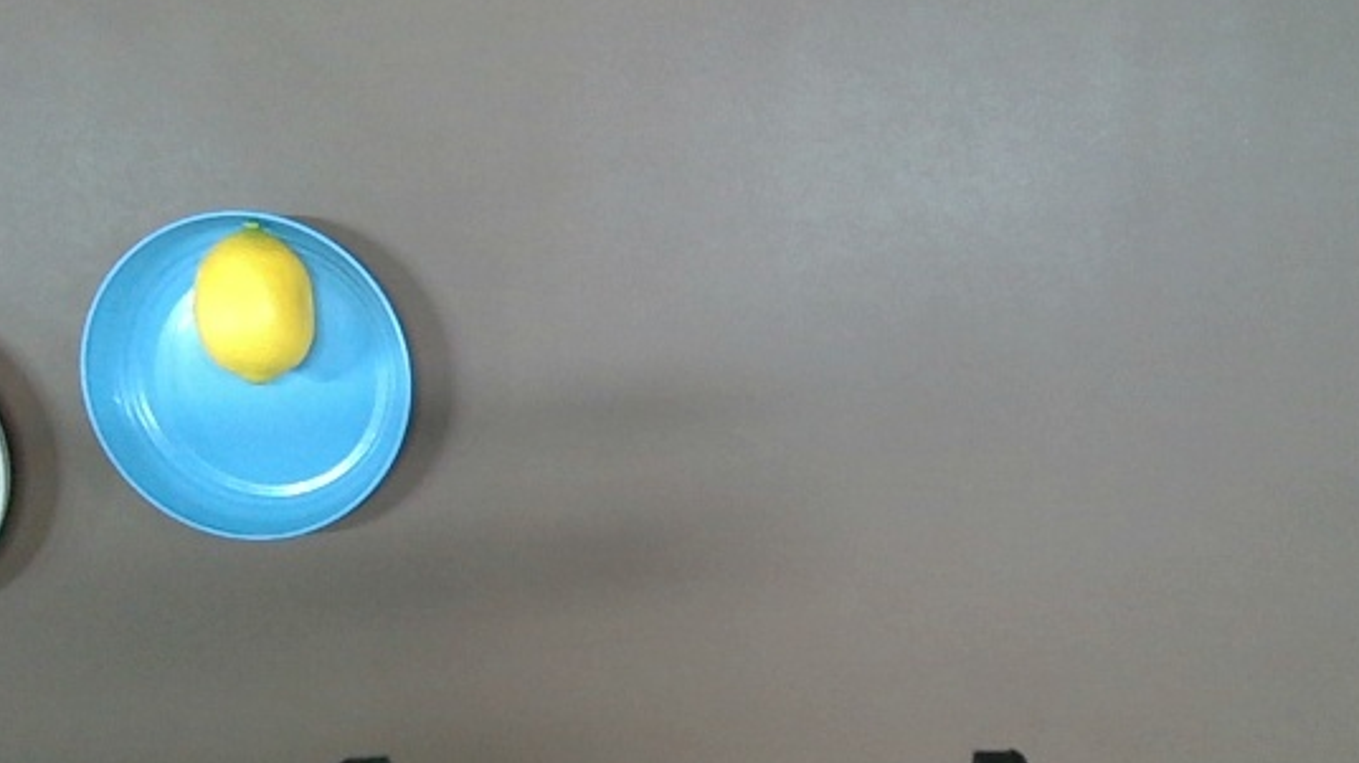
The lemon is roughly 7.6 cm across.
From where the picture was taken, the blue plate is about 60.5 cm away.
